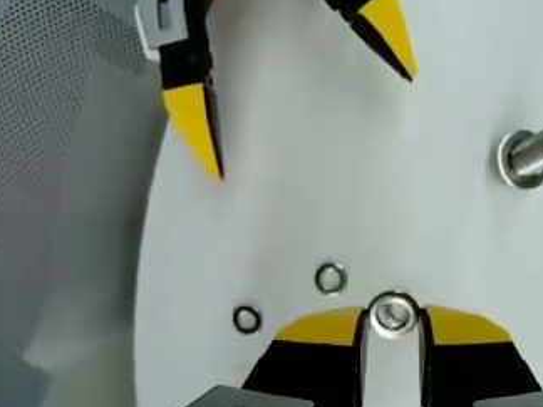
Query: What is the depth value of the spot at 537,118?
Result: Approximately 17.5 cm.
Query: What's the distance to the spot at 439,64 from the camera position?
Result: Approximately 19.4 cm.
Query: Based on this photo, what's the distance between the spot at 439,64 and the spot at 310,238?
Result: Approximately 13.7 cm.
Query: In this picture, how far from the camera is the spot at 515,2?
Result: Approximately 18.2 cm.
